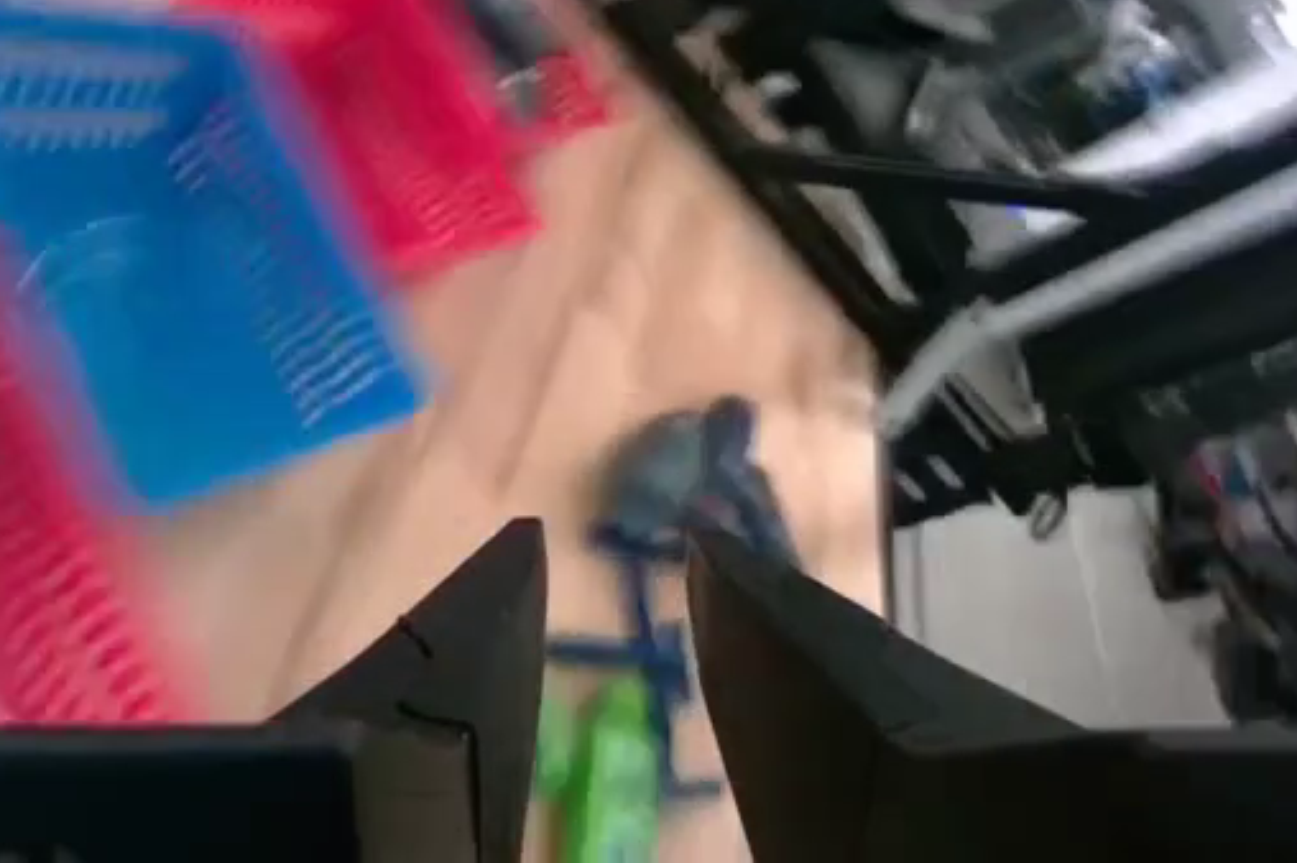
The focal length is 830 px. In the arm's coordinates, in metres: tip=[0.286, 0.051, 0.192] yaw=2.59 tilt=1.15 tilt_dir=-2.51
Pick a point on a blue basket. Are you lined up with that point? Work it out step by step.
Blue basket: at (95, 126)
Spot straight below the gripper: (137, 804)
Offset right in the image ≈ -0.084 m
Offset up in the image ≈ 0.201 m
Image right, in the arm's axes = (cos(yaw), sin(yaw)) = (cos(2.59), sin(2.59)) = (-0.852, 0.524)
Image up, in the arm's axes = (-sin(yaw), cos(yaw)) = (-0.524, -0.852)
Move = offset right × image right + offset up × image up = -0.084 × (-0.852, 0.524) + 0.201 × (-0.524, -0.852) = (-0.034, -0.215) m
Target = tip + move = (0.286, 0.051) + (-0.034, -0.215) = (0.252, -0.164) m
Distance to move = √((-0.034)² + (-0.215)²) = 0.218 m
Lined up (within 0.02 m)? 0.218 ≥ 0.02, so no
